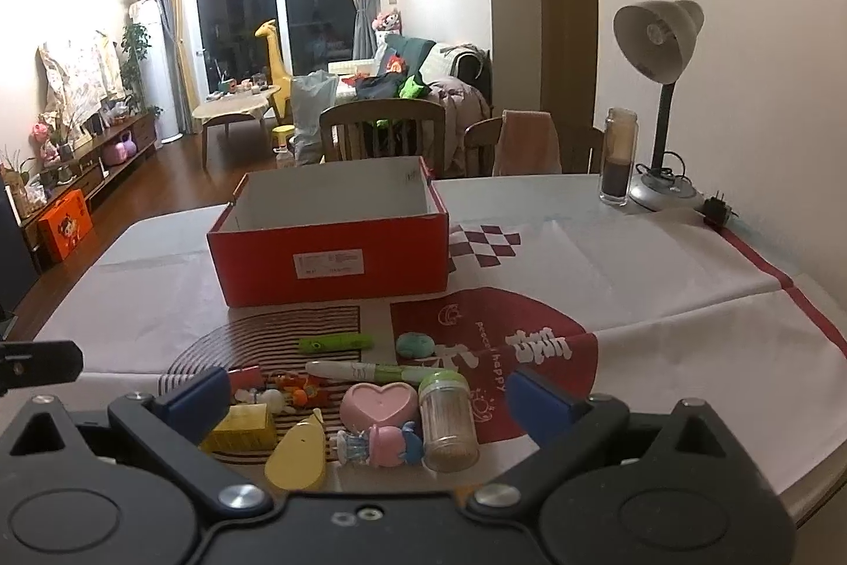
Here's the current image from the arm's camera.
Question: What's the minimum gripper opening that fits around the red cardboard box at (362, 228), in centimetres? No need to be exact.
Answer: Roughly 27 cm.

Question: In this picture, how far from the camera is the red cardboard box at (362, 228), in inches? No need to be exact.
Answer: Roughly 19 in from the viewpoint.

